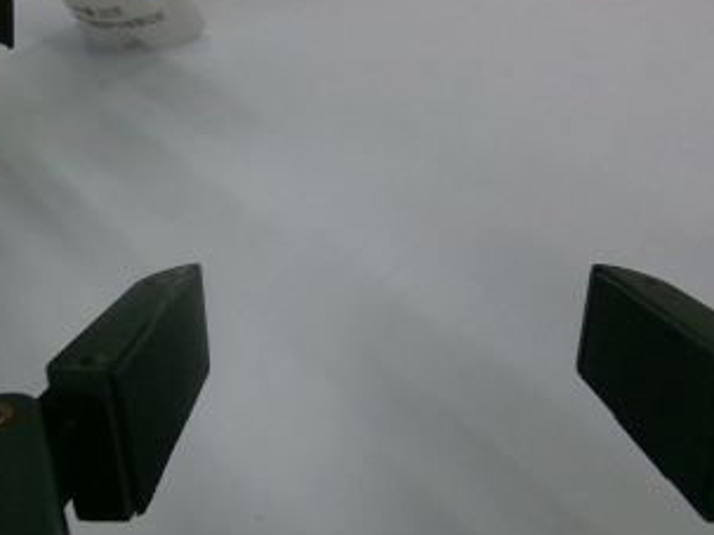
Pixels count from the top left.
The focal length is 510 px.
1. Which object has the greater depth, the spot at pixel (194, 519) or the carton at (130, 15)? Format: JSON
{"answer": "carton at (130, 15)"}
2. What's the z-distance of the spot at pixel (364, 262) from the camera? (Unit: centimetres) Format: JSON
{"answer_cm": 19.9}
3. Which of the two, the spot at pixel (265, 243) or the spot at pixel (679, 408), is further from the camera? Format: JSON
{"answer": "spot at pixel (265, 243)"}
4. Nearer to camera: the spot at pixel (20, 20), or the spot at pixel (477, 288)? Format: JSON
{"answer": "spot at pixel (477, 288)"}
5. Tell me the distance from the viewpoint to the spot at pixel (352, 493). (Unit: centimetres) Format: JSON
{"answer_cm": 15.5}
